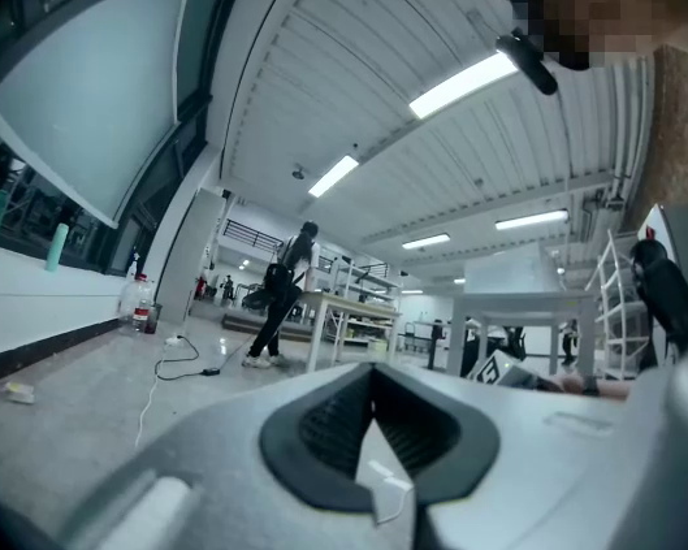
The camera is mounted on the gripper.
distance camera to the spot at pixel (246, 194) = 371 cm
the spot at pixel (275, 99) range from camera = 183 cm
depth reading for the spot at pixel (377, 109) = 176 cm
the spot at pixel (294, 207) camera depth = 422 cm
